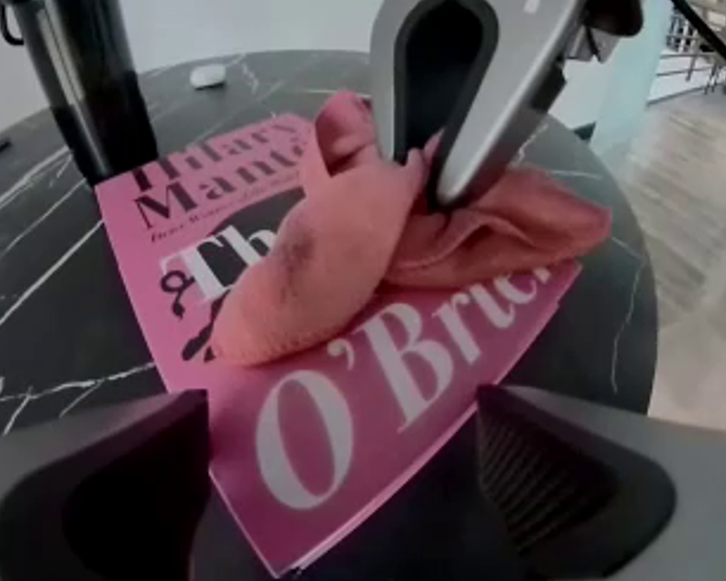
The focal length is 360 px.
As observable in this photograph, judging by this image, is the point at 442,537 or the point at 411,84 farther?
the point at 411,84

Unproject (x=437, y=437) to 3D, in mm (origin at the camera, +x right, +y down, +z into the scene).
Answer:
(22, 45, 107)

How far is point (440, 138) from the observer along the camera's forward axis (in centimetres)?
14.0

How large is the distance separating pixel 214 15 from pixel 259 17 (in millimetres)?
111

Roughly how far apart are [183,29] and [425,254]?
2.854 ft

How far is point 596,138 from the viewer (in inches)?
65.22

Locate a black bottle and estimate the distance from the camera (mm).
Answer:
[77, 41], 166 mm

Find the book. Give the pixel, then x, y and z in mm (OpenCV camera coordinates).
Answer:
[371,392], at (3, 33, 117)

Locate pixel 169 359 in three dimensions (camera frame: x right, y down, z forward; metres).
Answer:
(-0.070, 0.027, 0.123)

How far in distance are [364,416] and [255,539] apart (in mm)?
47

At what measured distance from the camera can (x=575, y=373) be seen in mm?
146

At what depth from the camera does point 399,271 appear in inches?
5.47

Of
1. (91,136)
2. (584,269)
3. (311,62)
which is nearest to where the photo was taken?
(584,269)

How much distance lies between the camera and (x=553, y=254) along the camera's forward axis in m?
0.141

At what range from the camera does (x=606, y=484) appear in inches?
2.01

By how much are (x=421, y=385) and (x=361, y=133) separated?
150 millimetres

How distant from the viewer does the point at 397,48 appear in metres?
0.141

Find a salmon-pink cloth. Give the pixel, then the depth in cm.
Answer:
(371, 238), 13.1 cm

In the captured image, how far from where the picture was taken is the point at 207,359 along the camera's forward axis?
0.123 m

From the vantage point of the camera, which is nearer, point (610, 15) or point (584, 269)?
point (610, 15)
